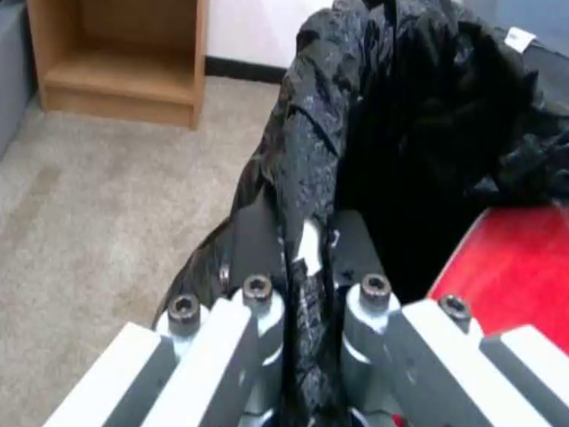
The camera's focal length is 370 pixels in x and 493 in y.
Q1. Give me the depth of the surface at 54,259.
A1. I'd say 23.5 inches.

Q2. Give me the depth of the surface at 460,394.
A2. I'd say 2.5 inches.

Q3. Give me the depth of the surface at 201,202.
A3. I'd say 30.5 inches.

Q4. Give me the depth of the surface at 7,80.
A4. I'd say 29.6 inches.

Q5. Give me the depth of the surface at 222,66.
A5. I'd say 48.2 inches.

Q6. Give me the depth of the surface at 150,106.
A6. I'd say 36.7 inches.

